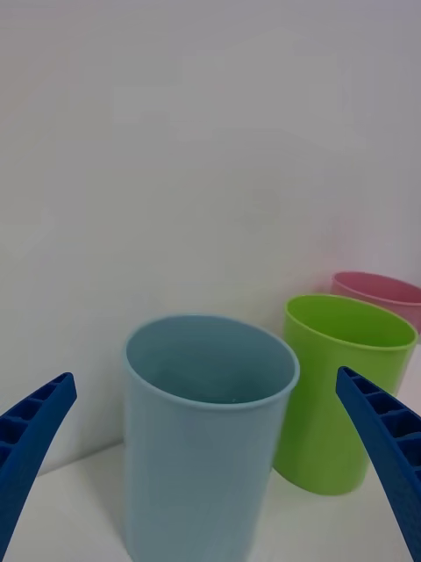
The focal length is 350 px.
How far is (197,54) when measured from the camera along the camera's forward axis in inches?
15.22

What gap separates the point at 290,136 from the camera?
0.500 meters

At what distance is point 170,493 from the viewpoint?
286 mm

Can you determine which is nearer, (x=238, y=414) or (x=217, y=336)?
(x=238, y=414)

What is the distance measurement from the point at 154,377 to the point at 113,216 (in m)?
0.188

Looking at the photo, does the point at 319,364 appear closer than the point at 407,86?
Yes

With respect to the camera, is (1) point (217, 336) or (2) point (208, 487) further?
(1) point (217, 336)

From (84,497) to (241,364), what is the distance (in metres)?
0.245

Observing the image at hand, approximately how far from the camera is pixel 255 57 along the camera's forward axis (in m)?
0.430

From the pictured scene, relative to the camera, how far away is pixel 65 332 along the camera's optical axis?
0.394 m

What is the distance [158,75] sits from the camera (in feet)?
1.210

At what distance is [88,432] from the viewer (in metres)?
0.454

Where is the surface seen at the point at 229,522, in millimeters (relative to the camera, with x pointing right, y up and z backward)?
(18, -215, -306)

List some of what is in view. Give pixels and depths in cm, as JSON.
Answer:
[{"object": "light blue bin", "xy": [202, 439], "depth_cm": 26.1}]

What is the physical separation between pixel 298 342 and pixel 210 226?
0.616 ft

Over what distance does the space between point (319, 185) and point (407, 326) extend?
10.32 inches

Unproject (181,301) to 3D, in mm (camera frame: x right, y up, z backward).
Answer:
(-39, -26, -476)

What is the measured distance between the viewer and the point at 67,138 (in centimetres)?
33.5
